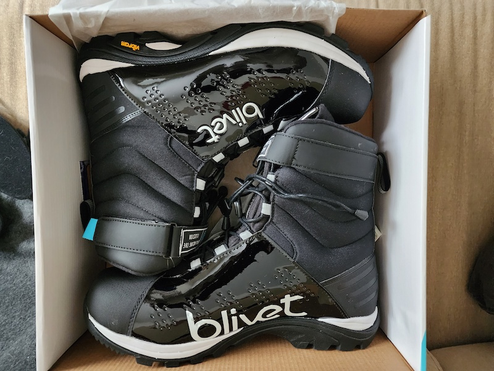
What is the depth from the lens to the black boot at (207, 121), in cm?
35.1
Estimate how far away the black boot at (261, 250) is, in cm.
35.3
